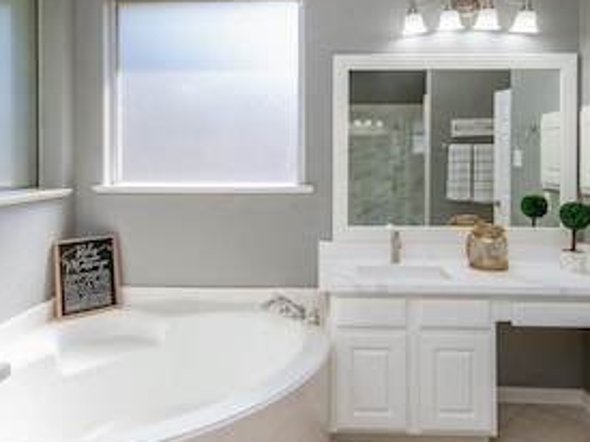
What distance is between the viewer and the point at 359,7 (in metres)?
2.30

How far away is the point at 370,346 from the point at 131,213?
1381mm

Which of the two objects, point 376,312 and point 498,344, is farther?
point 498,344

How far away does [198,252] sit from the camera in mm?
2535

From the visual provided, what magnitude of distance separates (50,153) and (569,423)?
9.45 ft

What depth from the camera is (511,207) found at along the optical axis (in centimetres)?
245

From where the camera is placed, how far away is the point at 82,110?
2.45 metres

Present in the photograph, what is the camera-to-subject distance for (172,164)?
2.57m

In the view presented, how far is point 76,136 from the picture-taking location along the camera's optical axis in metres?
2.46

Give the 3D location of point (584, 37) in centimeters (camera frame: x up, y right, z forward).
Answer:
(94, 148, 225)

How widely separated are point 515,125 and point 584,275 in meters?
0.79

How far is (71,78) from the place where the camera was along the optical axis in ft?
7.86

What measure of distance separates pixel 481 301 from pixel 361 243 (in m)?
0.66

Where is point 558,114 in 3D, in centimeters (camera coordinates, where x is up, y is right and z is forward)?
(57, 137, 235)

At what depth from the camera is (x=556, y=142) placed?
237cm

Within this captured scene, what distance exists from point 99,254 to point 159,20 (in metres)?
1.28

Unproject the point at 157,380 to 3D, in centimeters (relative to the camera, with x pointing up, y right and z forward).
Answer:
(-72, -64, 235)

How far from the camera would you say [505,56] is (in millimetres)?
2302

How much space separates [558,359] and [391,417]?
1.07m
